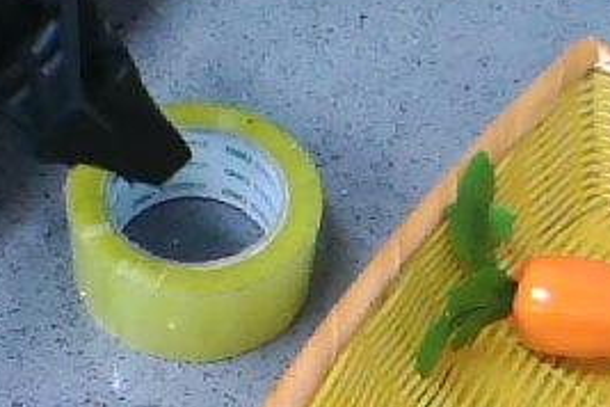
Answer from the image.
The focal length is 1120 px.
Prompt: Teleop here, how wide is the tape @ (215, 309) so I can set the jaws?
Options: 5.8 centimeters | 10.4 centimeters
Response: 10.4 centimeters

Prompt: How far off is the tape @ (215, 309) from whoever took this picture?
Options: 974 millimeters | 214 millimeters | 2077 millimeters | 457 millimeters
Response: 457 millimeters

